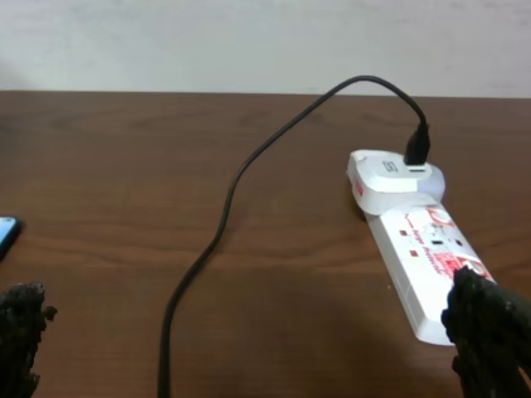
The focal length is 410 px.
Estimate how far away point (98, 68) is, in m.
0.59
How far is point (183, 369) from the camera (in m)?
0.25
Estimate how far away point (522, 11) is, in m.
0.54
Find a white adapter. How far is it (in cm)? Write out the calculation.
Position in the image: (388, 174)
Opposite edges: (382, 257), (456, 225)
Apparent size = √((456 - 382)² + (257 - 225)²) = 81 px
Real size ≈ 6.7 cm
Depth = focal length × real size / apparent size = 410 × 6.7 / 81 = 33.9 cm
